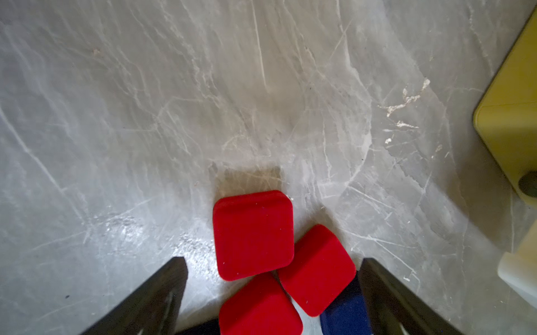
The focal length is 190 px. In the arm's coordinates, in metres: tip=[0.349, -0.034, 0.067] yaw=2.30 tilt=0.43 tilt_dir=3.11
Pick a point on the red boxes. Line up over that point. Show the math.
Red boxes: pixel (252, 234)
Where the gripper would land: (252, 228)
Offset right in the image ~ -0.001 m
Offset up in the image ~ -0.004 m
Image right, in the arm's axes = (cos(yaw), sin(yaw)) = (cos(2.30), sin(2.30)) = (-0.666, 0.746)
Image up, in the arm's axes = (-sin(yaw), cos(yaw)) = (-0.746, -0.666)
Move = offset right * image right + offset up * image up = -0.001 * (-0.666, 0.746) + (-0.004) * (-0.746, -0.666) = (0.004, 0.002) m
Target = tip + move = (0.349, -0.034) + (0.004, 0.002) = (0.353, -0.032) m
Distance to move = sqrt(0.004**2 + 0.002**2) = 0.004 m
Already lined up (within 0.02 m)? 0.004 < 0.02, so yes
